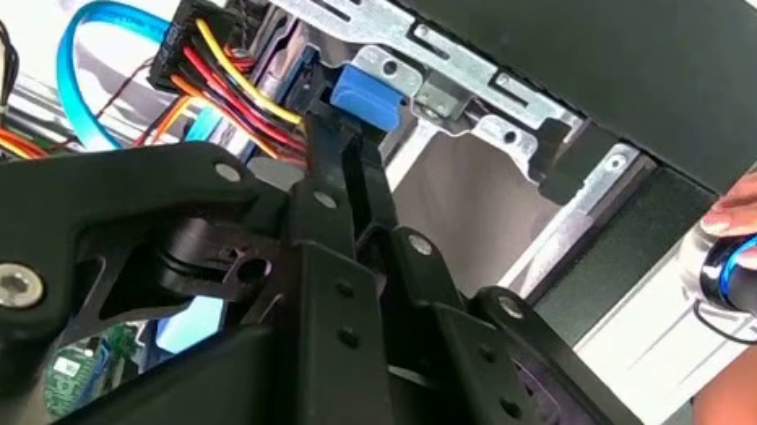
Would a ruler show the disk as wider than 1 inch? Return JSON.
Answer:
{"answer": false}
